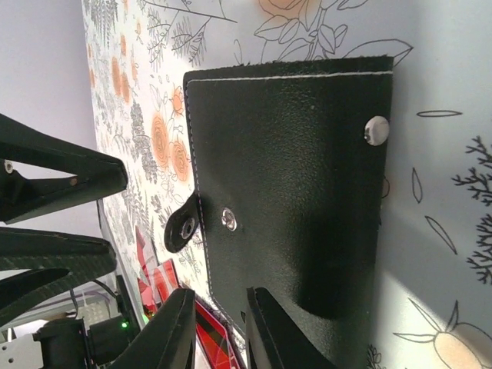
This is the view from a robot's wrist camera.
- Aim at the black card holder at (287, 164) image vertical direction: up
- the silver snap stud at (376, 130) observed depth: 2.9 inches
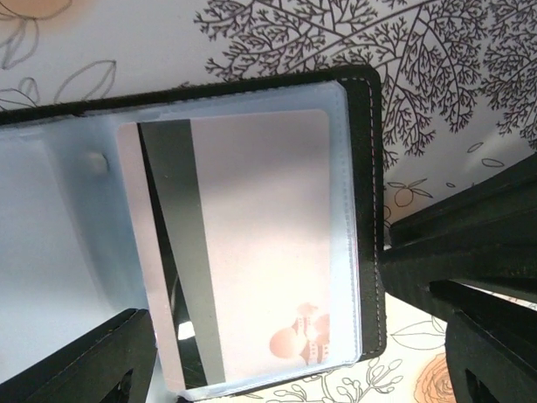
- Aim at the card holder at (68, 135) image vertical direction: up
- the card holder observed depth: 3.7 inches
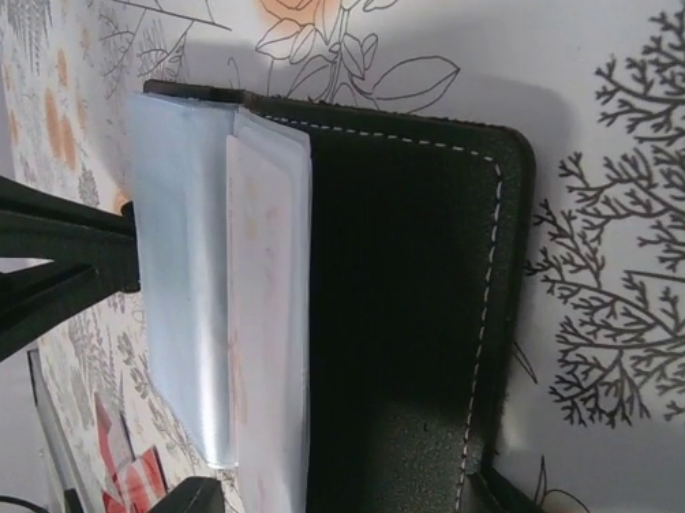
- Aim at the black card holder at (423, 182) image vertical direction: up
- the black card holder at (423, 182) observed depth: 3.5 inches
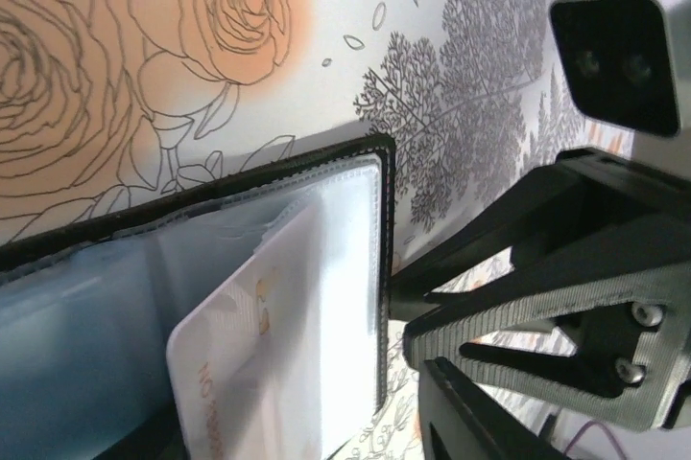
- Aim at the card holder at (51, 311) image vertical direction: up
- the card holder at (51, 311) observed depth: 2.5 inches
